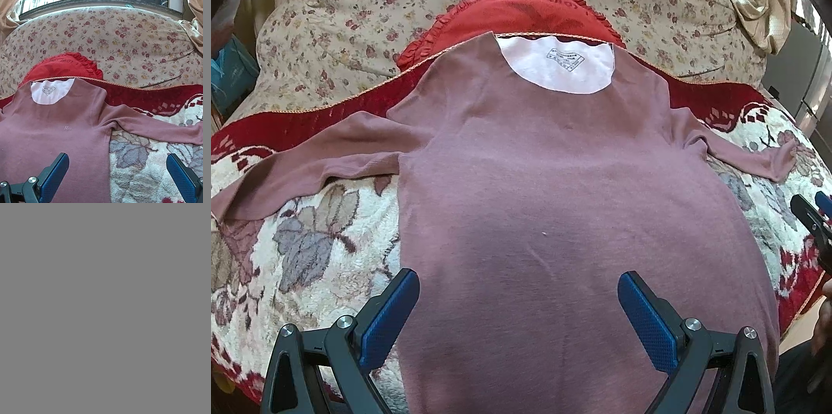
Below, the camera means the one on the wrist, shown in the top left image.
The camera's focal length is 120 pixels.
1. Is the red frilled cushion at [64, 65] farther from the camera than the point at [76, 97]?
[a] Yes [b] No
[a]
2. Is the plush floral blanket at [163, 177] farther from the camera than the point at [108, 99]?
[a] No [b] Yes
[a]
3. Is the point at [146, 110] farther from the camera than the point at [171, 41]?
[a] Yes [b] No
[b]
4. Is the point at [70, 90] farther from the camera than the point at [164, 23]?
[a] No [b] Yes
[a]
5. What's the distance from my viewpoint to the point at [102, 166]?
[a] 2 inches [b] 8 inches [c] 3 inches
[b]
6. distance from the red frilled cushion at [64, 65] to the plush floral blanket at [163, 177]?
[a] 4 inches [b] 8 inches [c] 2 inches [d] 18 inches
[d]
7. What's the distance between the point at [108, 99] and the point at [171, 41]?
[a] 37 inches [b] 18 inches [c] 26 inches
[b]
